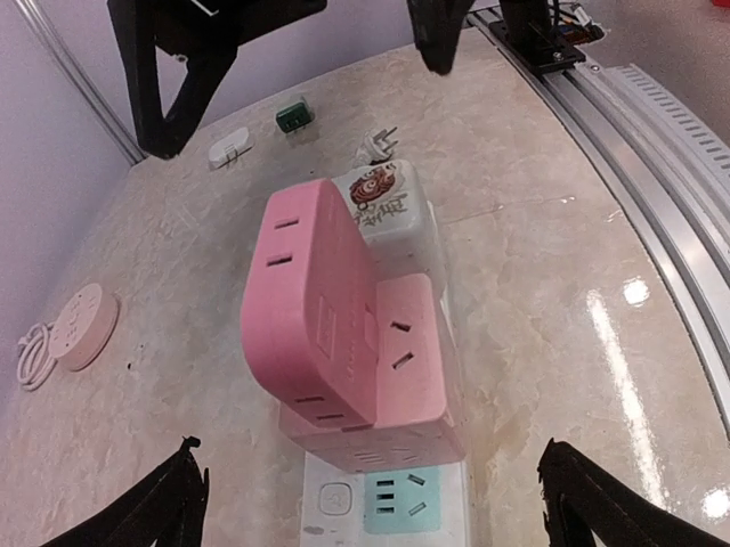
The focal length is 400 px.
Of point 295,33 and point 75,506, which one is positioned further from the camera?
point 295,33

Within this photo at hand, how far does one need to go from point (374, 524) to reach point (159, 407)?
21.1 centimetres

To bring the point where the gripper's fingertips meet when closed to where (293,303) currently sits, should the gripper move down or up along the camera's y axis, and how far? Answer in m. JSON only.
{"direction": "up", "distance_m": 0.044}

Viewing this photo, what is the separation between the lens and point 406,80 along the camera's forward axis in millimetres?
474

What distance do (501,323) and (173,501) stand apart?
193 millimetres

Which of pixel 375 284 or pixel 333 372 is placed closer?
pixel 333 372

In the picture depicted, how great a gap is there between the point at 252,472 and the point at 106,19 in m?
0.810

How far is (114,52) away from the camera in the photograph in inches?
23.79

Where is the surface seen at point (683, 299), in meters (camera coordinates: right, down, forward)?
(0.182, 0.014, 0.182)

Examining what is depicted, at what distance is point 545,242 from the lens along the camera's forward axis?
0.245m

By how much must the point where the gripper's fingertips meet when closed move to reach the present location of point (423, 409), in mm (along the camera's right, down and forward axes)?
(16, -9, 24)

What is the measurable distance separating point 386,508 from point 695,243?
0.782ft

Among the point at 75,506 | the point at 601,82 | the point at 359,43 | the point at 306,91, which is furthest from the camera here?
the point at 359,43

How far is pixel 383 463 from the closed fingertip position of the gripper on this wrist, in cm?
5.9

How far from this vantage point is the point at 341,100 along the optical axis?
500mm

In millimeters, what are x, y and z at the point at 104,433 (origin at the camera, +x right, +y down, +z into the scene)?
(-227, 138, 280)

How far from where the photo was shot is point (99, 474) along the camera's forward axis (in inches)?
9.99

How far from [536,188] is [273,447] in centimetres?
25.4

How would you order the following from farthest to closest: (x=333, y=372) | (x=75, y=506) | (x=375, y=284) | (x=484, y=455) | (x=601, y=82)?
(x=601, y=82), (x=75, y=506), (x=484, y=455), (x=375, y=284), (x=333, y=372)

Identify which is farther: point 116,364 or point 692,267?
point 116,364

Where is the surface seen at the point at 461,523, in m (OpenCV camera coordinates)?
(0.038, 0.100, 0.138)

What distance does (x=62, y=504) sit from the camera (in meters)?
0.245

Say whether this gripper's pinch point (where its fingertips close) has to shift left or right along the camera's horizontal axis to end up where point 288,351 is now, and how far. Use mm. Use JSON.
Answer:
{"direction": "left", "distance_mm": 18}

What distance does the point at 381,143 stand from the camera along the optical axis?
14.46 inches

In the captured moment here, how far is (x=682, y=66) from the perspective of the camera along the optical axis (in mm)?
307

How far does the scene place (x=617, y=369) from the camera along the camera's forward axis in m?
0.178

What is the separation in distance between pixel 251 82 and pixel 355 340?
719 millimetres
